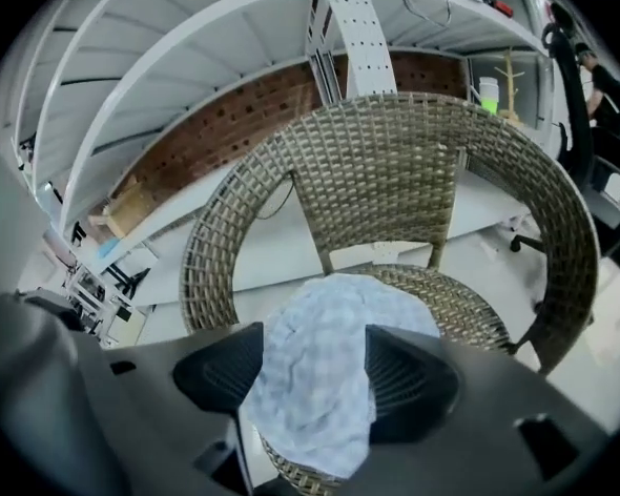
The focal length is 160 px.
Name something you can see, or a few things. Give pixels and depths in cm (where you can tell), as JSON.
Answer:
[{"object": "wicker chair", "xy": [390, 163], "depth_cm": 22.2}, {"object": "pale blue checked garment", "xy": [332, 309]}]

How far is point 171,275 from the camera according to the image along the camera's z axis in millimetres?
963

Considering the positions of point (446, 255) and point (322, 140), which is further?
point (446, 255)

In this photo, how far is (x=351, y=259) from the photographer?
66.6 centimetres

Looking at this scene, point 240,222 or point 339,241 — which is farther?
point 339,241

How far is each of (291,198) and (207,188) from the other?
0.659 m

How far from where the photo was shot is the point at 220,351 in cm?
5.1

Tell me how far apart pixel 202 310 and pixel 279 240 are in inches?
27.18

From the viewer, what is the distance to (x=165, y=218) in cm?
45.1

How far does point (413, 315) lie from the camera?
0.203 m

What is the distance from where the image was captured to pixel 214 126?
74.1 centimetres

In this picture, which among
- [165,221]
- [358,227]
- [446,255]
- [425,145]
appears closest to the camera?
[425,145]

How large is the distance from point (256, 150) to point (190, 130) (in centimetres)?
102.4

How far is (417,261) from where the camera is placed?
2.316 ft

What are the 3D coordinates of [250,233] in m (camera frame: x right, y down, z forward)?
(-0.395, -0.095, 1.011)

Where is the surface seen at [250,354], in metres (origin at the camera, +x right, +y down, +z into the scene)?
(-0.032, 0.058, 0.073)

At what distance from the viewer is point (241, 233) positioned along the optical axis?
0.244 m

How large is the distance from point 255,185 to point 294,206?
2.764 feet
